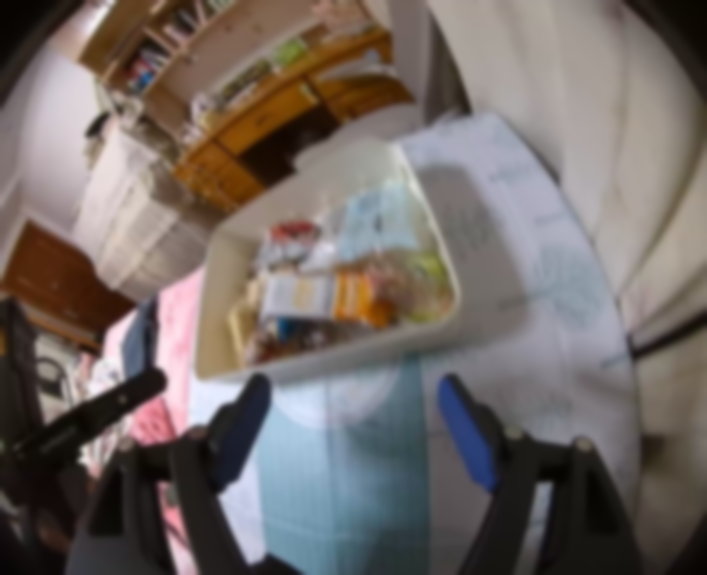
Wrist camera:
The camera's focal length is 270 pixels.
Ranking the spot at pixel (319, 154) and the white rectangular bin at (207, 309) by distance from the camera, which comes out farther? spot at pixel (319, 154)
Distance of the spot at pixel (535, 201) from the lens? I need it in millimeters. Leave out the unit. 252
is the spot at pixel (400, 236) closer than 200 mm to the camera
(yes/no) No
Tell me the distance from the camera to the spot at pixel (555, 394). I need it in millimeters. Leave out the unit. 189
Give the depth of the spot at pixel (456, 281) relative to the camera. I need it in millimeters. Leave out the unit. 181
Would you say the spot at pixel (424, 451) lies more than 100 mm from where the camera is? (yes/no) Yes
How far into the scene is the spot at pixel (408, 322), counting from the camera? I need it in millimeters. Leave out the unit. 247
